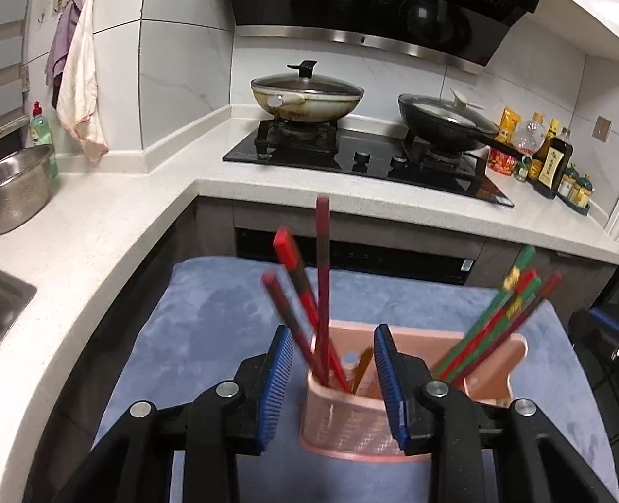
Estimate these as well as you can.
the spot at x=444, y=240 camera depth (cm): 63.8
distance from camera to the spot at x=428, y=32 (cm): 72.3
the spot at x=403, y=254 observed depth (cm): 67.9
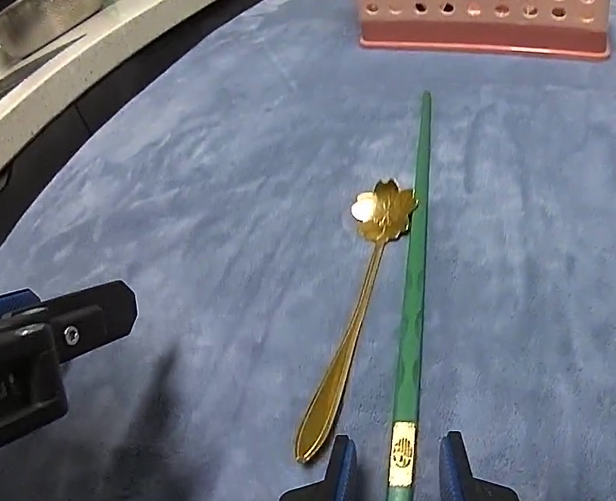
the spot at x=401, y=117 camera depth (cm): 25.5
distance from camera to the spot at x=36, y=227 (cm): 31.5
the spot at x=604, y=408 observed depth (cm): 11.5
